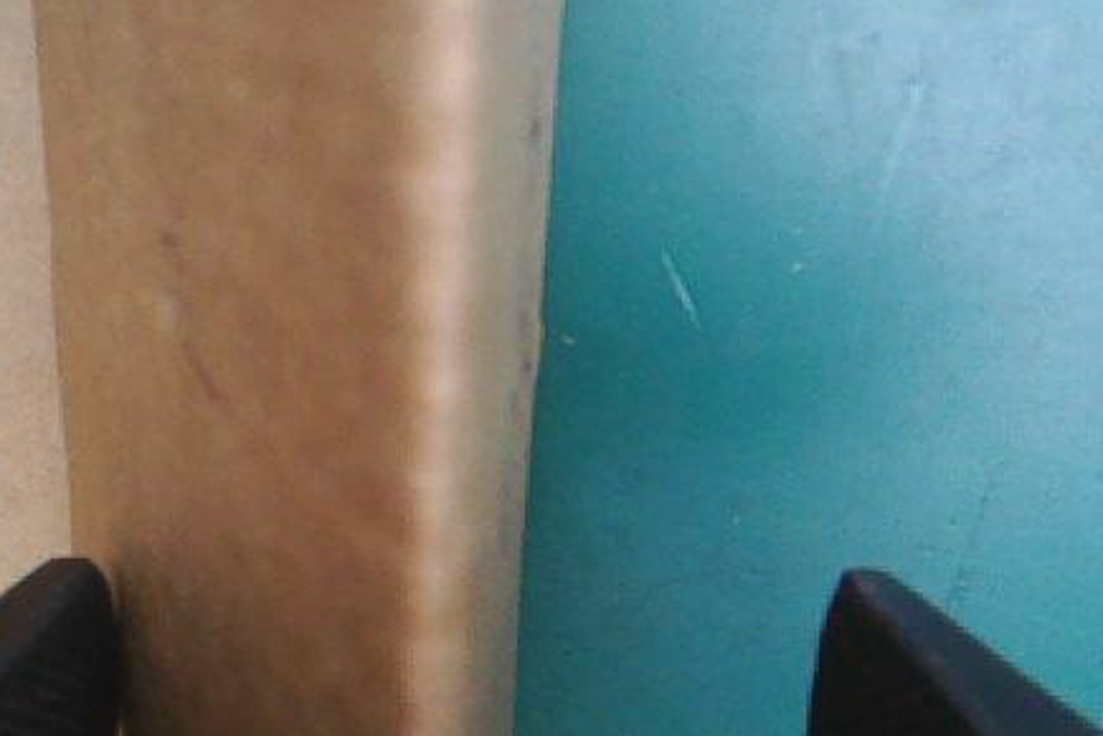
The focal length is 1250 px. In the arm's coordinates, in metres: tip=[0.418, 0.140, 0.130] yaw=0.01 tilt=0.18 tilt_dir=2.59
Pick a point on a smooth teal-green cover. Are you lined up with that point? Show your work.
Smooth teal-green cover: pixel (909, 262)
Spot straight below the gripper: (466, 653)
Error right in the picture ≈ 0.046 m
Error up in the picture ≈ 0.032 m
Picture right, in the arm's axes = (cos(yaw), sin(yaw)) = (cos(0.01), sin(0.01)) = (1.000, 0.010)
Picture up, in the arm's axes = (-sin(yaw), cos(yaw)) = (-0.010, 1.000)
Move = error right × picture right + error up × picture up = 0.046 × (1.000, 0.010) + 0.032 × (-0.010, 1.000) = (0.046, 0.032) m
Goal = tip + move = (0.418, 0.140) + (0.046, 0.032) = (0.464, 0.172) m
Distance to move = √(0.046² + 0.032²) = 0.056 m
Lined up (within 0.02 m)? 0.056 ≥ 0.02, so no
